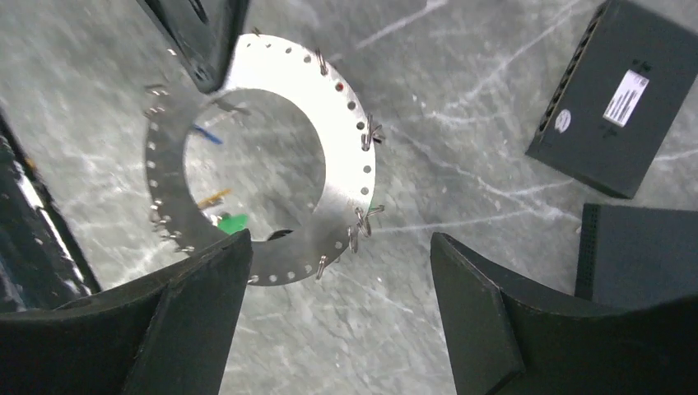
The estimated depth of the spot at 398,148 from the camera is 346 millimeters.
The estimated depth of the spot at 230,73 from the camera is 197 millimeters.
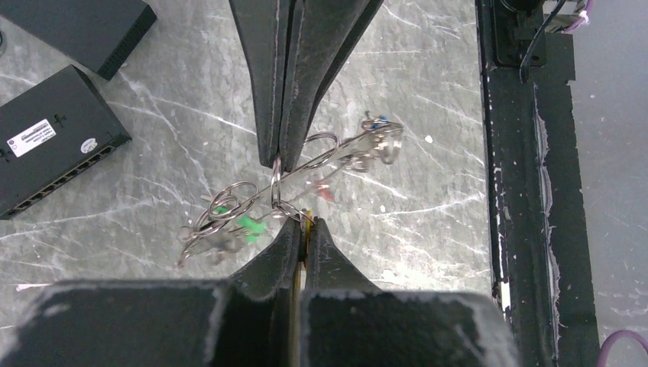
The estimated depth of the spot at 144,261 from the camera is 372 millimeters.
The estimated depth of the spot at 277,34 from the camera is 84 millimeters.
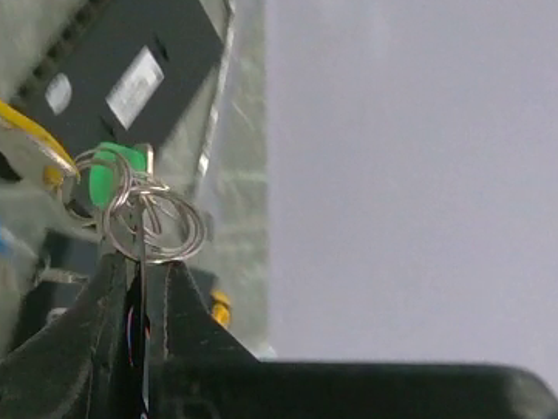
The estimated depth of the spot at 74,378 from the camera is 78 millimeters.
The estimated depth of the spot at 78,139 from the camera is 368 millimeters.
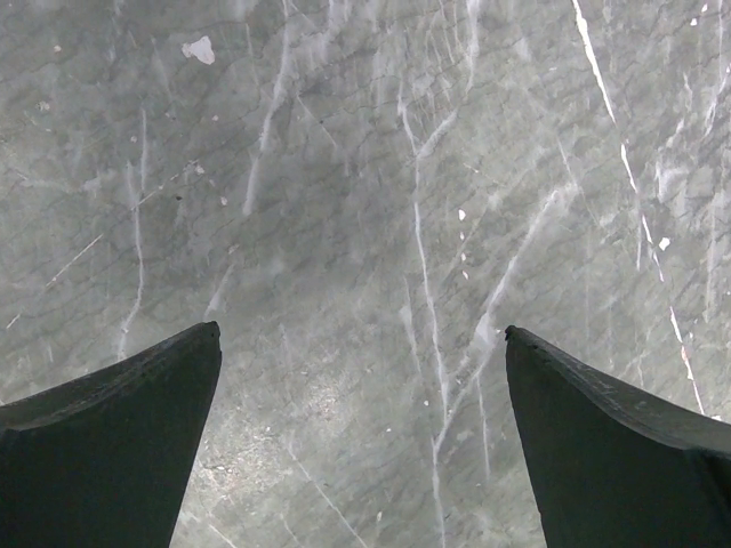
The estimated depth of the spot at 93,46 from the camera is 195 millimeters.
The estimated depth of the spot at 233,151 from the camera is 212 millimeters.
